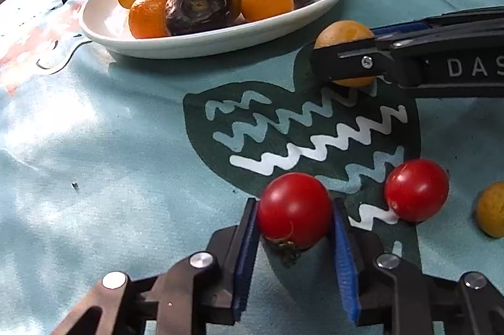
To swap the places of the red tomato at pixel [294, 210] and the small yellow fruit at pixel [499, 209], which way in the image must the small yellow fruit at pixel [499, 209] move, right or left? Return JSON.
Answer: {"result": "left"}
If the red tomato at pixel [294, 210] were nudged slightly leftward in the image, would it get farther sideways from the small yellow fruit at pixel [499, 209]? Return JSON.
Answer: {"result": "yes"}
